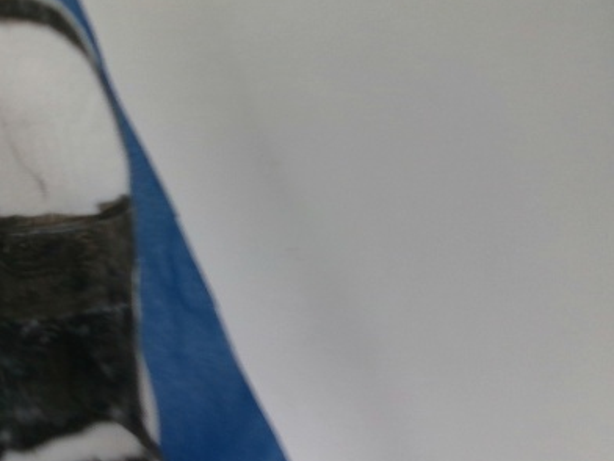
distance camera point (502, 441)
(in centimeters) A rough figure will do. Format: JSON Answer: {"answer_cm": 26}
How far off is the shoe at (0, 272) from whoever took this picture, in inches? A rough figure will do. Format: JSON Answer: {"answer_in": 4}
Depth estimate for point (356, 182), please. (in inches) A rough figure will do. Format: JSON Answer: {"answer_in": 8}
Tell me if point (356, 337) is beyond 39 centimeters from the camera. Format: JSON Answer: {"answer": false}
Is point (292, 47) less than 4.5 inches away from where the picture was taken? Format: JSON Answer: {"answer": false}
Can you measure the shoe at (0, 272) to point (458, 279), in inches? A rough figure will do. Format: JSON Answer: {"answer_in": 6}
